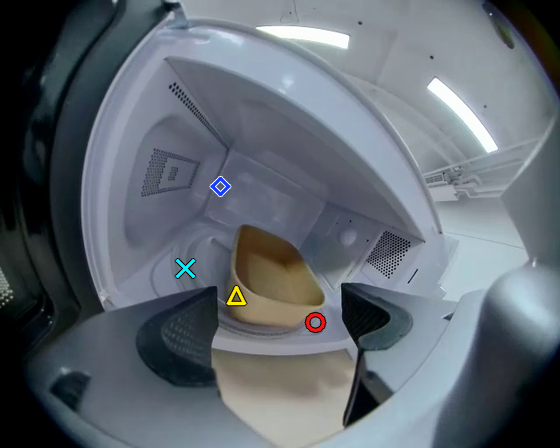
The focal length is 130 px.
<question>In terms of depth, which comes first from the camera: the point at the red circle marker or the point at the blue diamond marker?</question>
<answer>The point at the red circle marker</answer>
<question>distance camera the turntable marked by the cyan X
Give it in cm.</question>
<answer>13.7 centimetres</answer>
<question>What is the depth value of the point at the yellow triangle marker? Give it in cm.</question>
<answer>10.5 centimetres</answer>
